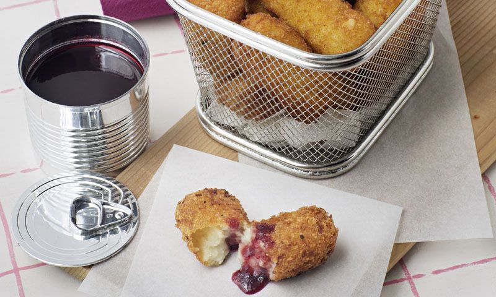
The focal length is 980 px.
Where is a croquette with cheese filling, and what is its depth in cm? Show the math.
Position in the image: (284, 246)
Opposite edges: (232, 276), (332, 220)
Size in the image = √((332 - 232)² + (276 - 220)²) = 115 px
Physical size ≈ 5.7 cm
Distance from the camera = focal length × physical size / size in the image = 980 × 5.7 / 115 = 48.6 cm
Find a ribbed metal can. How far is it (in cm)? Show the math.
Position in the image: (95, 122)
Opposite edges: (81, 15), (95, 171)
Size in the image = √((95 - 81)² + (171 - 15)²) = 157 px
Physical size ≈ 8.7 cm
Distance from the camera = focal length × physical size / size in the image = 980 × 8.7 / 157 = 54.3 cm
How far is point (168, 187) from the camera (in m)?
0.539
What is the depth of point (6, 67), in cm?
63.2
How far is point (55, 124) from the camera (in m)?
0.523
